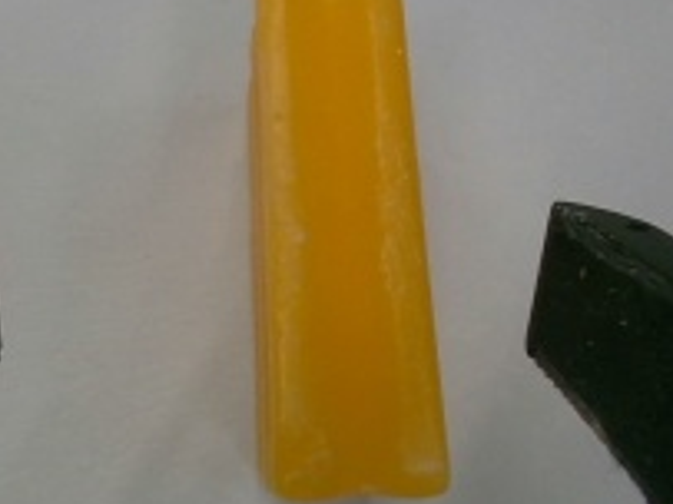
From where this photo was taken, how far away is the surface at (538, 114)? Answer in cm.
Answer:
Maybe 22.2 centimeters.
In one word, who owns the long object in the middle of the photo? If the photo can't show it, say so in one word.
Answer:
Unknown
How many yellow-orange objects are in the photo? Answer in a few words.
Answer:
Just one
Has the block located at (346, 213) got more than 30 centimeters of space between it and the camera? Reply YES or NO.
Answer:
NO.
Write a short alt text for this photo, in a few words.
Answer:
Glossy yellow-orange bar on a pale surface
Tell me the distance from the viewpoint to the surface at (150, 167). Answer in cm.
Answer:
Estimated at 20.1 centimeters.
